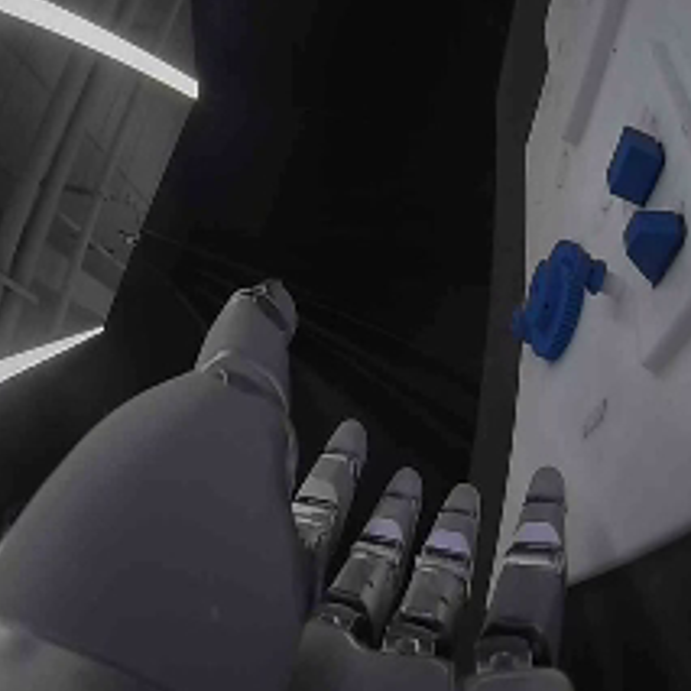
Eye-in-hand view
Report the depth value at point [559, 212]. Looks like 10.9 inches.
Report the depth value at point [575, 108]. Looks like 9.6 inches.
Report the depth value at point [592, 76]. Looks like 8.9 inches.
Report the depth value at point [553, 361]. Looks like 9.4 inches.
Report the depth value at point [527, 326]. Looks like 10.0 inches.
